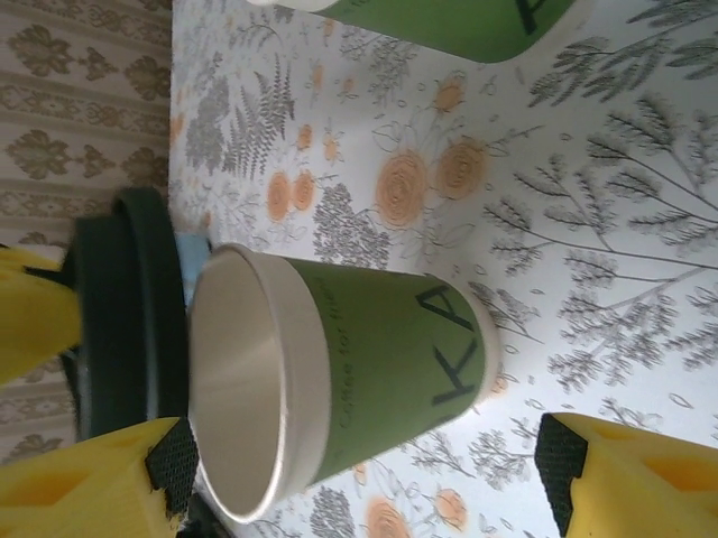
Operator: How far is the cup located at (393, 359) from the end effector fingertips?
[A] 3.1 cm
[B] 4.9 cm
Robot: [B] 4.9 cm
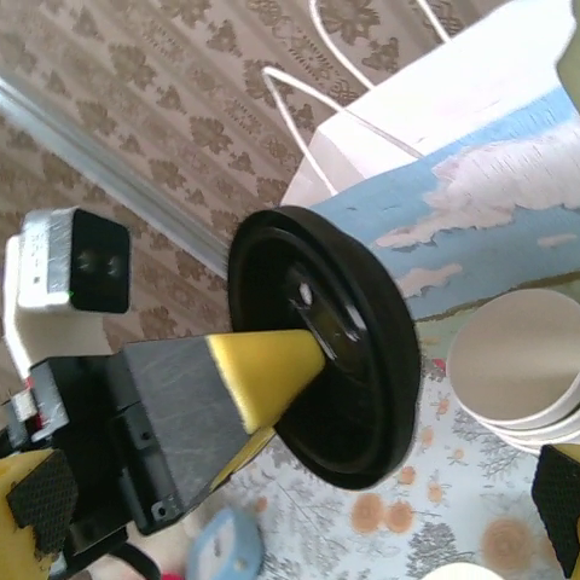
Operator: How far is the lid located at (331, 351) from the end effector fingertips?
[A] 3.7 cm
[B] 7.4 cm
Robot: [B] 7.4 cm
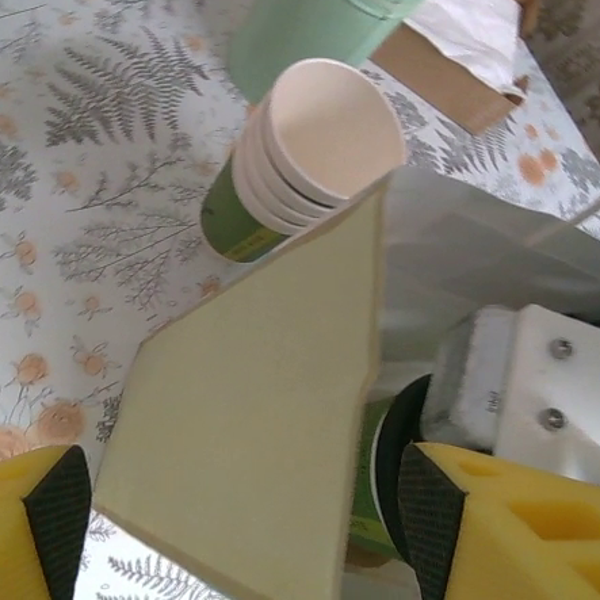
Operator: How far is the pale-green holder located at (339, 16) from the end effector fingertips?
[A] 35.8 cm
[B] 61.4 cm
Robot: [A] 35.8 cm
